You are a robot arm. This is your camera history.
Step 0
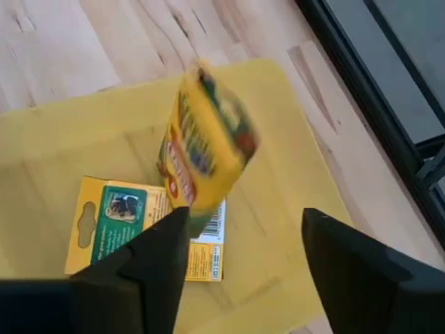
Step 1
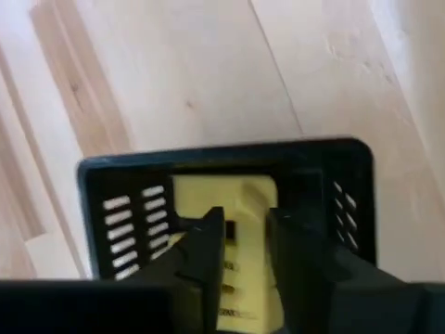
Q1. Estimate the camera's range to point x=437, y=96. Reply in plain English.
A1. It's about 12.2cm away.

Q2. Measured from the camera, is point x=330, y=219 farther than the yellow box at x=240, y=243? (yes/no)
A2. Yes.

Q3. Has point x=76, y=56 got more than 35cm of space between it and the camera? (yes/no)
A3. No.

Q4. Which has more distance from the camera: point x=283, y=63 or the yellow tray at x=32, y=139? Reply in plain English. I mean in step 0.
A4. The more distant is point x=283, y=63.

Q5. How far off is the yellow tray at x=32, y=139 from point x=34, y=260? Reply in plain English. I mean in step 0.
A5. Estimated: 9.2cm.

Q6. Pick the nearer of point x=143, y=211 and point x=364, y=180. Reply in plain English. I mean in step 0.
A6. point x=143, y=211

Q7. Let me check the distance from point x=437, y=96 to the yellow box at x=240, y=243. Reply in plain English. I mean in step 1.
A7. Estimated: 9.9cm.

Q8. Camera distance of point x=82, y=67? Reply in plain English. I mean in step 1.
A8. It's roughly 18.2cm from the lens.

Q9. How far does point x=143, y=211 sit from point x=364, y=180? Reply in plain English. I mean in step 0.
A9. The distance is about 23.0cm.

